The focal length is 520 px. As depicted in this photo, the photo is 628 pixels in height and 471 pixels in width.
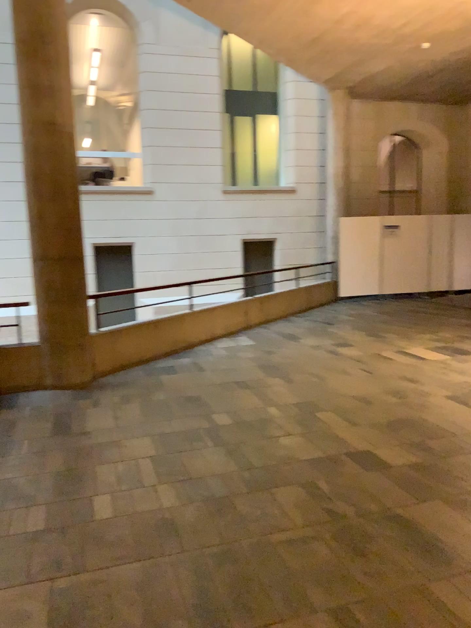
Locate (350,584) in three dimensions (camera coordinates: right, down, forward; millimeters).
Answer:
(507, 1205, 2299)

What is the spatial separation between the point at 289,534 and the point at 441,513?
88 centimetres

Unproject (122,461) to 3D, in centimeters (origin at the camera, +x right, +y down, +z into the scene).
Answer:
(-80, 104, 362)

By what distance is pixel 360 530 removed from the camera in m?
2.71

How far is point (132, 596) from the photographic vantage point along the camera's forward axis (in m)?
2.25

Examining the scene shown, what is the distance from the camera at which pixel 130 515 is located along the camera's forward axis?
2.91m

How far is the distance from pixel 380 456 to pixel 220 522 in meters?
1.34

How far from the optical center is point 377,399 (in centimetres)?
474

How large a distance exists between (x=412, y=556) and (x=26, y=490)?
2.28 meters

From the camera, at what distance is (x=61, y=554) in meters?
2.57

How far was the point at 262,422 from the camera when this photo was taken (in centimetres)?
431

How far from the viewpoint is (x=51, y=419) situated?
14.8ft

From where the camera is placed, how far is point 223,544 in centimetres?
261

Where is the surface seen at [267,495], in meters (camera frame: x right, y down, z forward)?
(0.18, 1.09, 3.08)

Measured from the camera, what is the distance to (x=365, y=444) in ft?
12.5
